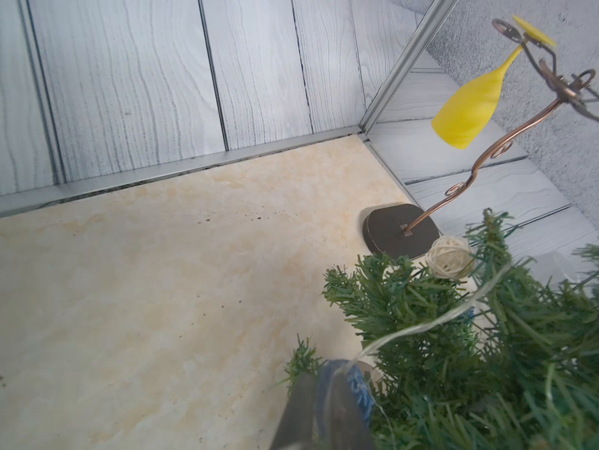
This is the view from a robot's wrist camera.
Prompt: From the camera's point of view, which is nearer: point (x=150, y=263) or point (x=153, y=353)?
Response: Point (x=153, y=353)

Prompt: Does point (x=124, y=326) or point (x=540, y=320) sit farther from the camera?
Response: Point (x=124, y=326)

Prompt: Measure how far point (x=150, y=263) and point (x=124, y=326) are from each other. Roughly is fine.
Response: Approx. 7 cm

Prompt: What distance separates point (x=190, y=44) from the camera? Roughly is fine.
Response: Approx. 32 cm

Prompt: i need the depth for point (x=241, y=164)
Roughly is fine.
Response: Approx. 46 cm

Prompt: Report the depth value at point (x=23, y=112). Roughly is fine.
Response: Approx. 26 cm

